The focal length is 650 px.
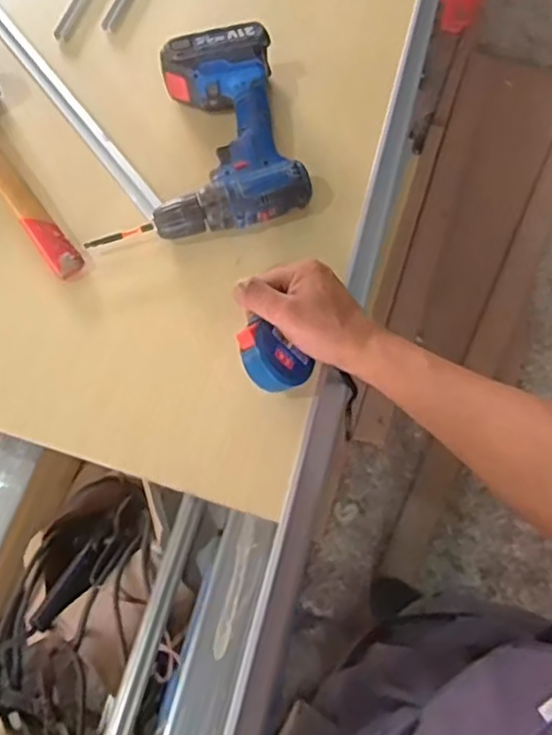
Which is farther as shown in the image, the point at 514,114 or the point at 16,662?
the point at 514,114

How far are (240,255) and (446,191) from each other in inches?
52.10

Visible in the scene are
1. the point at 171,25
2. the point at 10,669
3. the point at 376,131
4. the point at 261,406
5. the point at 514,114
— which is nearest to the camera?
the point at 261,406

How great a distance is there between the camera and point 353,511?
1.535m

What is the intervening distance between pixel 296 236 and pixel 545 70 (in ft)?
5.764

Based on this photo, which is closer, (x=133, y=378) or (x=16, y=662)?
(x=133, y=378)

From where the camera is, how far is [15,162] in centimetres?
67.8

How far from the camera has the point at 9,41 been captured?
0.736 meters

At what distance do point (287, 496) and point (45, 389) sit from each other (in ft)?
0.761

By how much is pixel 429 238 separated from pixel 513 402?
1.340m

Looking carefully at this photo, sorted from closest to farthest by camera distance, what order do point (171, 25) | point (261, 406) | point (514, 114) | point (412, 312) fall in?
1. point (261, 406)
2. point (171, 25)
3. point (412, 312)
4. point (514, 114)

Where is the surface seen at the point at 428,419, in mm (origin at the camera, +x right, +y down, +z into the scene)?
(112, 32, 502)

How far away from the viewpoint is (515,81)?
6.336ft

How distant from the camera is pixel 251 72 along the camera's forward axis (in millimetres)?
641

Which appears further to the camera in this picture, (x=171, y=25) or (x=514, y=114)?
(x=514, y=114)

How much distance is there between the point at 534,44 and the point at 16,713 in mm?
2279

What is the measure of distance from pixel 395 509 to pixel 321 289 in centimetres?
110.6

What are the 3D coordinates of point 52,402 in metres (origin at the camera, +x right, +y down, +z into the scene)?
(-0.198, 0.026, 0.589)

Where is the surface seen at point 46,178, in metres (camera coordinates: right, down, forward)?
(-0.249, -0.207, 0.668)

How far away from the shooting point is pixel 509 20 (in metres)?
1.990

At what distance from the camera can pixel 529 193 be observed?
1.793 meters

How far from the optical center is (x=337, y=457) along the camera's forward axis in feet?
5.164

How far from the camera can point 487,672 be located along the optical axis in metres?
0.451
